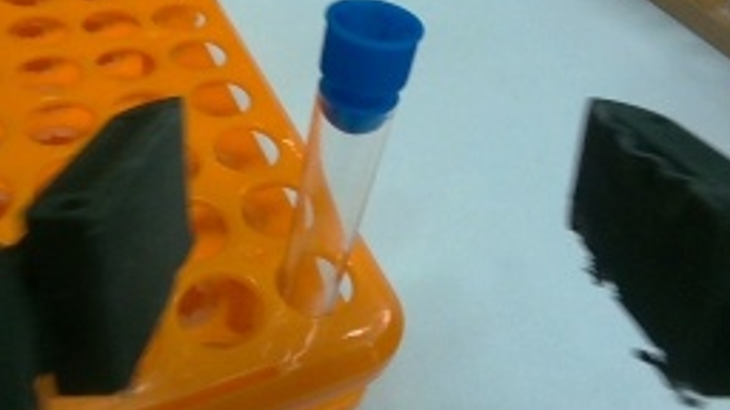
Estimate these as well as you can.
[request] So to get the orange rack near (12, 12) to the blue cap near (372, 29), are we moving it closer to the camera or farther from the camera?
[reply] Closer.
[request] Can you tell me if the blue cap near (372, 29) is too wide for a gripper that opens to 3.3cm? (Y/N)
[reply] N.
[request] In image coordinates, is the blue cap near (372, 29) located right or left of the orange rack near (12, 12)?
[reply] Right.
